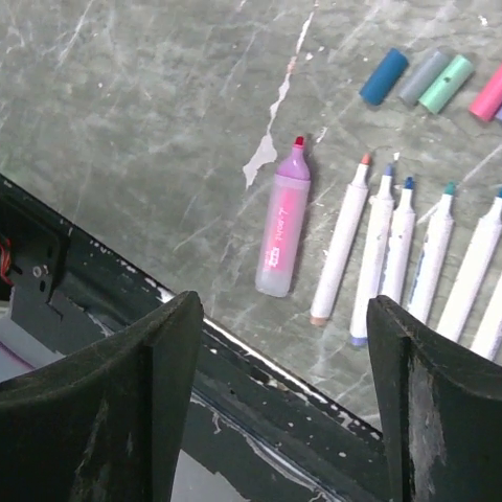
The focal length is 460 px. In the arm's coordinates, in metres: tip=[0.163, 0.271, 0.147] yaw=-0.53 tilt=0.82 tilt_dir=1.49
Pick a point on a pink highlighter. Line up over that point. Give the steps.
Pink highlighter: at (286, 213)
Where the gripper would land: (388, 250)
Offset right in the image ≈ -0.062 m
Offset up in the image ≈ 0.021 m
Image right, in the arm's axes = (cos(yaw), sin(yaw)) = (cos(-0.53), sin(-0.53)) = (0.863, -0.506)
Image up, in the arm's axes = (-sin(yaw), cos(yaw)) = (0.506, 0.863)
Move = offset right · image right + offset up · image up = -0.062 · (0.863, -0.506) + 0.021 · (0.506, 0.863) = (-0.043, 0.049) m
Goal = tip + move = (0.163, 0.271) + (-0.043, 0.049) = (0.120, 0.320) m
Length of the move = √((-0.043)² + 0.049²) = 0.065 m
Lined up before moving (within 0.02 m)? 0.065 ≥ 0.02, so no
